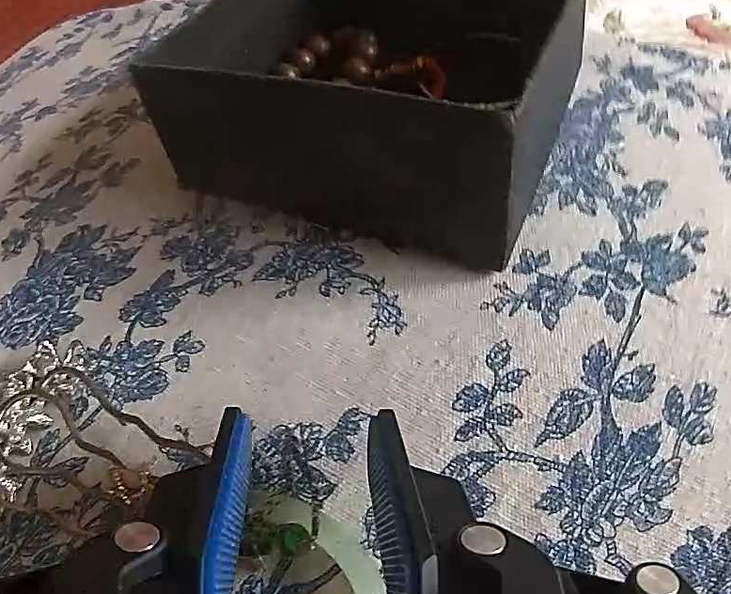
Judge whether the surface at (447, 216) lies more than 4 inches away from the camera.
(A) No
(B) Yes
(B) Yes
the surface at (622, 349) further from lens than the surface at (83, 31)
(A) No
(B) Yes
(A) No
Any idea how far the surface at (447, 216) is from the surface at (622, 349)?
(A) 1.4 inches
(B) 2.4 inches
(B) 2.4 inches
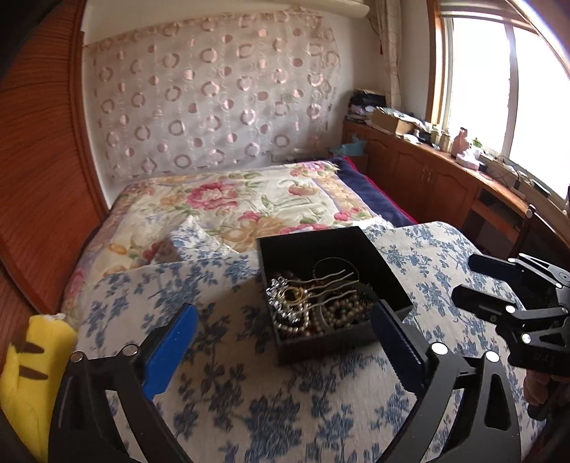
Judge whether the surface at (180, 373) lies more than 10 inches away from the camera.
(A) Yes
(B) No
(B) No
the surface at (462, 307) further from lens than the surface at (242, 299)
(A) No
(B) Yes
(A) No
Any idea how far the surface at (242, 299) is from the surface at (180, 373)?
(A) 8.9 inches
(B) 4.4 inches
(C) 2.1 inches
(B) 4.4 inches
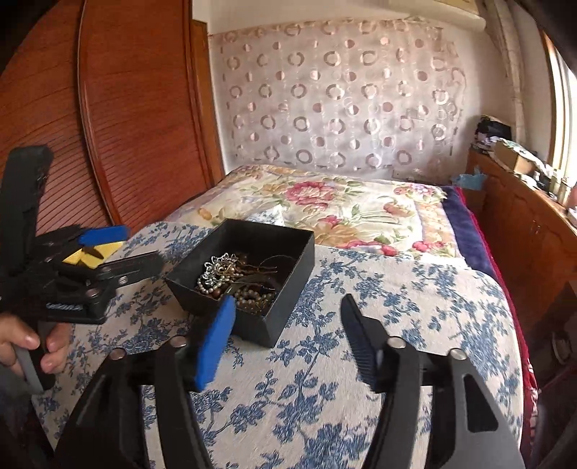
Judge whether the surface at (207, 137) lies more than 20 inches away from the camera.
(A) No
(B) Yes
(B) Yes
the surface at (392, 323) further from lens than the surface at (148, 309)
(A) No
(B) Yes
(A) No
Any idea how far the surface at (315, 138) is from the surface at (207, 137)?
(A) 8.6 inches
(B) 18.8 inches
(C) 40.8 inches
(C) 40.8 inches
